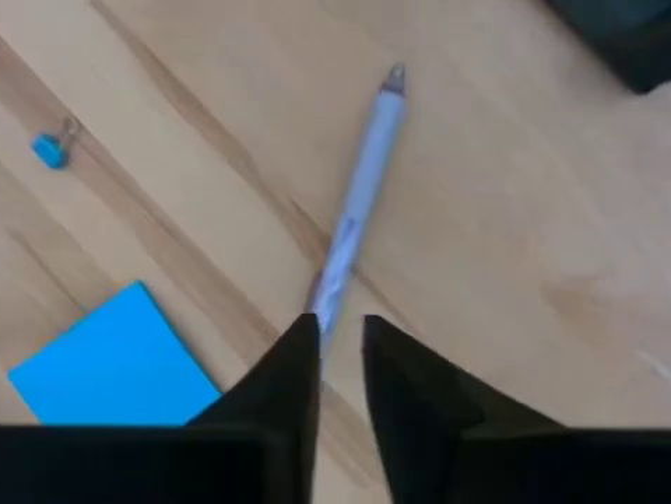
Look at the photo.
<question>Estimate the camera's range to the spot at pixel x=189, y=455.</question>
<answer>33 millimetres</answer>
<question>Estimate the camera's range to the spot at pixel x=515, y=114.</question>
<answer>179 millimetres</answer>
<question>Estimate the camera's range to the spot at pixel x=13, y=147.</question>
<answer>208 millimetres</answer>
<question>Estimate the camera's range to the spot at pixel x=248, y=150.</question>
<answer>194 millimetres</answer>
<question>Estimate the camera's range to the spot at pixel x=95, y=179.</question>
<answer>206 millimetres</answer>
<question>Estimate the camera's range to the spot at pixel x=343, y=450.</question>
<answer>221 millimetres</answer>
